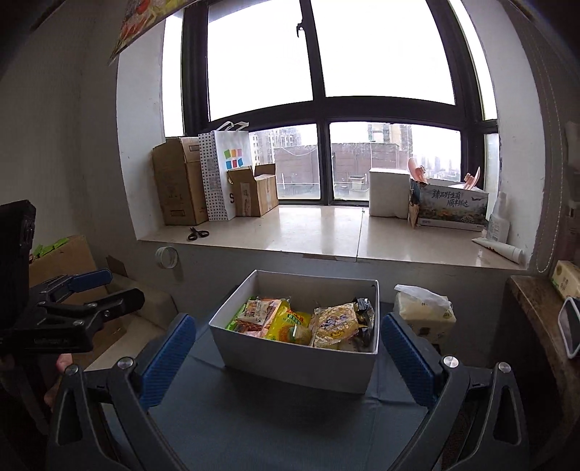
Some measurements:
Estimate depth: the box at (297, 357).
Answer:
31.9 centimetres
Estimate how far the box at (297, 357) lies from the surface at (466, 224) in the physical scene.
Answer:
77.4 centimetres
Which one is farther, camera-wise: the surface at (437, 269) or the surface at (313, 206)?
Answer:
the surface at (313, 206)
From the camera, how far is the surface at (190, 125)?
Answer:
106.1 centimetres
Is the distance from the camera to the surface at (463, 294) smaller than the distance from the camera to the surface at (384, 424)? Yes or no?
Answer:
no
